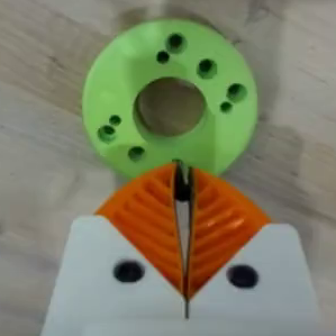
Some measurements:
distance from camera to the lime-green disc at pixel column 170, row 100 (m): 0.223
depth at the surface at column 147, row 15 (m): 0.209
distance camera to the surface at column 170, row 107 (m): 0.224
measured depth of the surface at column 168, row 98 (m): 0.222
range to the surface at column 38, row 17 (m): 0.208
